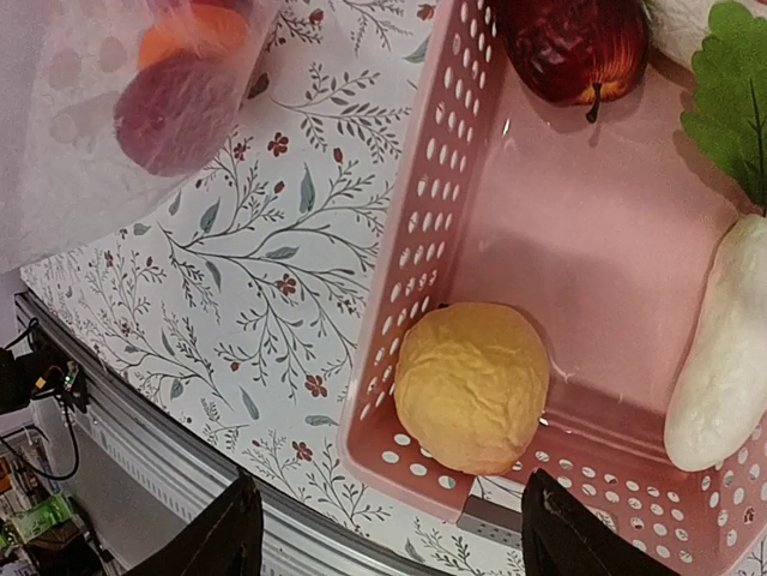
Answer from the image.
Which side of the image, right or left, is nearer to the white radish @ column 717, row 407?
right
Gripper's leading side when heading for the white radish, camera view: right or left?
right
